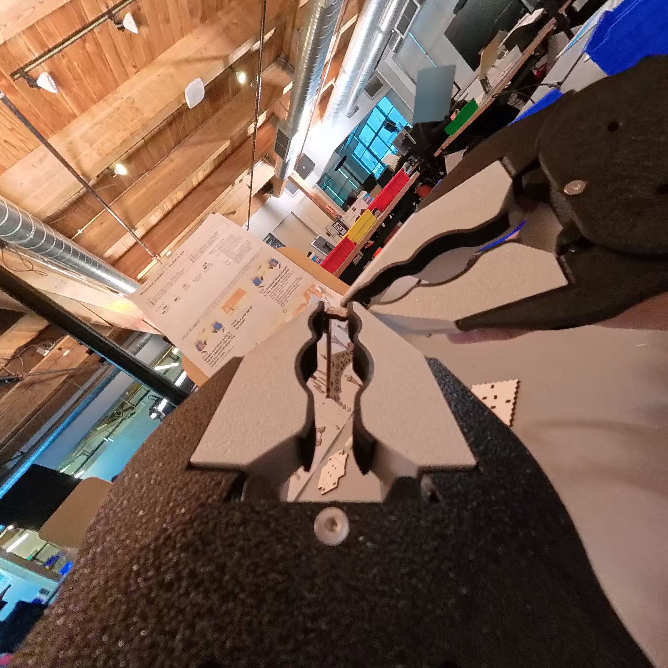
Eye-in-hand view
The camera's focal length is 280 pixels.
Q: What's the depth to the smaller notched plate at x=332, y=471? Measure in centimetres.
A: About 39.3 cm
Q: Camera distance of the surface at x=662, y=407? Measure in centimetres.
A: About 16.3 cm
Q: Quick one: the surface at x=428, y=381 or the surface at x=110, y=282, which is farther out from the camera?
A: The surface at x=110, y=282
